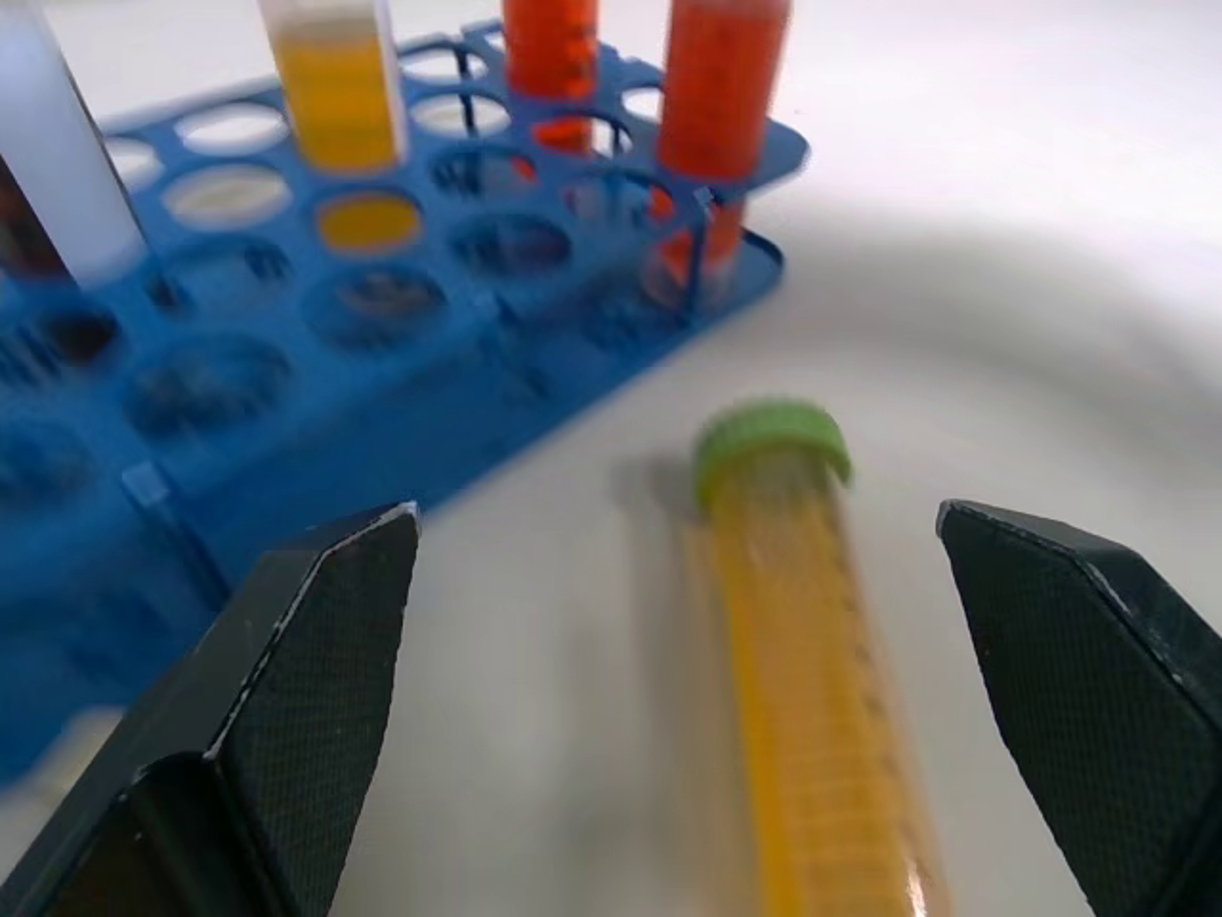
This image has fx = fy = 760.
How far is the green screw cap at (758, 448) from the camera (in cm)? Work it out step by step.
Real span ≈ 3.1 cm
Opposite edges: (696, 460), (841, 434)
Span in pixels = sqrt((841 - 696)^2 + (460 - 434)^2) = 147 px
Distance = focal length * real span / span in pixels = 760 * 3.1 / 147 = 16.0 cm
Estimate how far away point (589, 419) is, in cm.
19.9
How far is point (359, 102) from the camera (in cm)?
18.3
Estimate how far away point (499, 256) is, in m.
0.175
